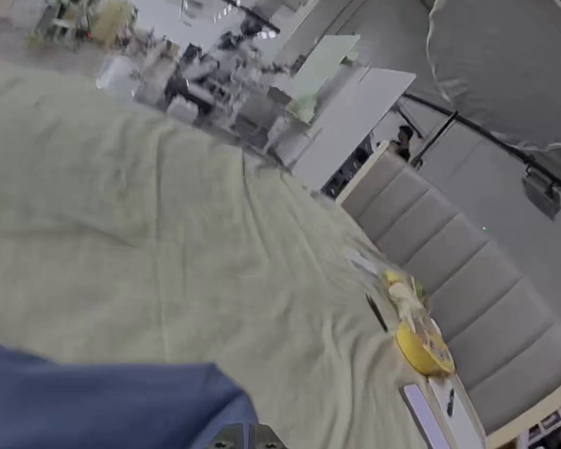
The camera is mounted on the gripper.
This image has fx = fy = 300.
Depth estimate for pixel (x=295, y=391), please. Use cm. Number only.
27.7
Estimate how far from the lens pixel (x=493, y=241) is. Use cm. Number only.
80.3
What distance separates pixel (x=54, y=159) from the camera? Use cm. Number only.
33.6
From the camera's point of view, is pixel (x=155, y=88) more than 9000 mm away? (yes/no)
No.
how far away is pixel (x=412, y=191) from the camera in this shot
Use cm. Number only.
110.5
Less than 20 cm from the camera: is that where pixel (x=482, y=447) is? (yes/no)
No.
